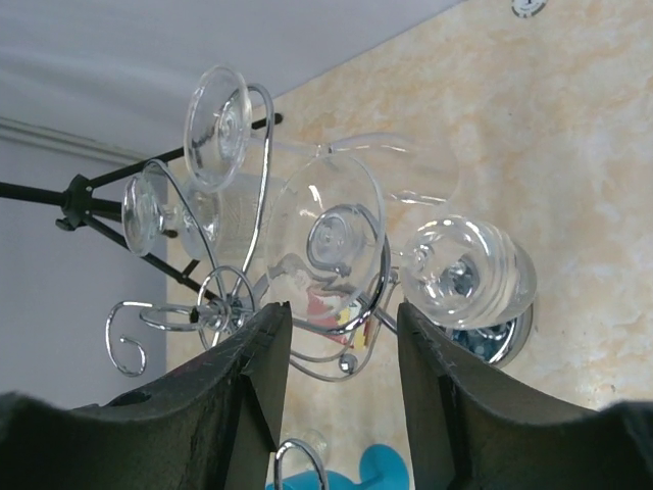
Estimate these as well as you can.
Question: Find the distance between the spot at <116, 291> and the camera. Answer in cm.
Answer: 91.0

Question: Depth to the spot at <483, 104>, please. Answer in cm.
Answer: 50.4

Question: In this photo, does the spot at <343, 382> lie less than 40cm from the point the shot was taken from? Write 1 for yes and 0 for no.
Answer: 0

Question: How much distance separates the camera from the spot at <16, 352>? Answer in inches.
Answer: 30.4

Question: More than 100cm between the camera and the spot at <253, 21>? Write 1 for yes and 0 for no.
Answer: 0

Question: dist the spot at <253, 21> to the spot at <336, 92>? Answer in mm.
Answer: 152

